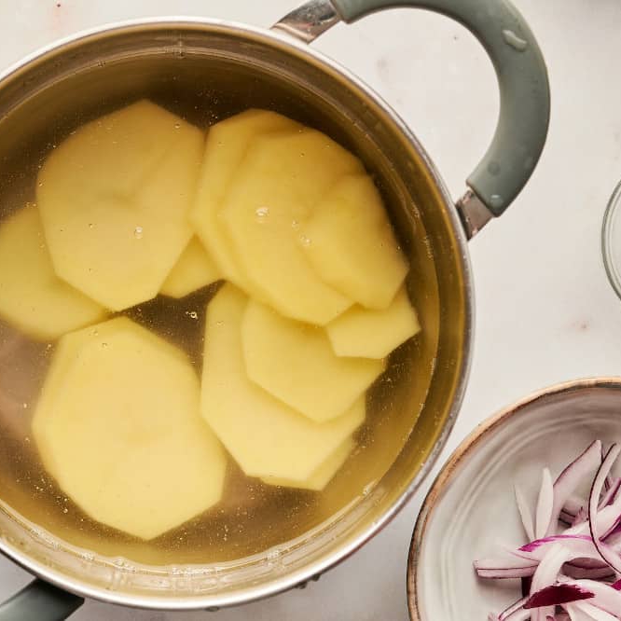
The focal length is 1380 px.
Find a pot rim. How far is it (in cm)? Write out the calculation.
Position in the image: (237, 594)
Edge pixels: (139, 20), (209, 608)
Size in pixels = √((209 − 139)² + (608 − 20)²) = 592 px
Physical size ≈ 19.2 cm
Depth = focal length × physical size ÷ size in pixels = 1380 × 19.2 ÷ 592 = 44.8 cm
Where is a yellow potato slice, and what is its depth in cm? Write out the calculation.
Position in the image: (128, 429)
Edge pixels: (79, 330), (174, 526)
Size in pixels = √((174 − 79)² + (526 − 330)²) = 218 px
Physical size ≈ 7.8 cm
Depth = focal length × physical size ÷ size in pixels = 1380 × 7.8 ÷ 218 = 49.4 cm
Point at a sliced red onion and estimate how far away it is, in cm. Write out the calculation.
Position in the image: (595, 507)
Edge pixels: (607, 450), (617, 574)
Size in pixels = √((617 − 607)² + (574 − 450)²) = 124 px
Physical size ≈ 4.5 cm
Depth = focal length × physical size ÷ size in pixels = 1380 × 4.5 ÷ 124 = 50.1 cm
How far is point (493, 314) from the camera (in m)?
0.515
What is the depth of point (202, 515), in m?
0.496
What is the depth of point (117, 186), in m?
0.490
